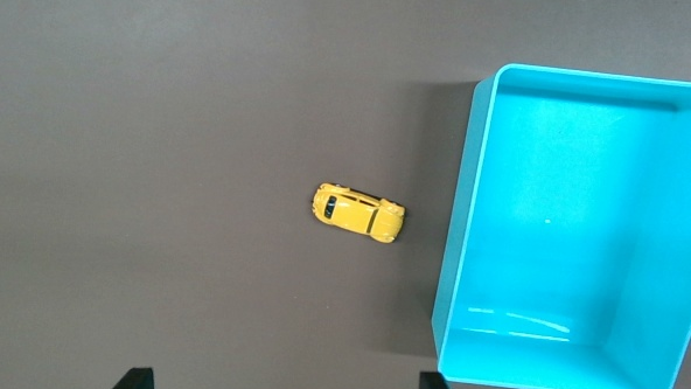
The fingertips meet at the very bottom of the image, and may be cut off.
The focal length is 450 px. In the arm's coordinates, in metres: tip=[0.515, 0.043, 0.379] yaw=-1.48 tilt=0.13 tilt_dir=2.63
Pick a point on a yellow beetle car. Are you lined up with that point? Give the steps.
Yellow beetle car: at (339, 206)
Spot straight below the gripper: (330, 201)
Gap right in the image ≈ 0.010 m
Gap up in the image ≈ -0.005 m
Image right, in the arm's axes = (cos(yaw), sin(yaw)) = (cos(-1.48), sin(-1.48)) = (0.091, -0.996)
Image up, in the arm's axes = (-sin(yaw), cos(yaw)) = (0.996, 0.091)
Move = gap right × image right + gap up × image up = 0.010 × (0.091, -0.996) + (-0.005) × (0.996, 0.091) = (-0.004, -0.010) m
New position = tip + move = (0.515, 0.043) + (-0.004, -0.010) = (0.511, 0.033) m
Distance to move = √((-0.004)² + (-0.010)²) = 0.011 m
Lined up (within 0.02 m)? 0.011 < 0.02, so yes
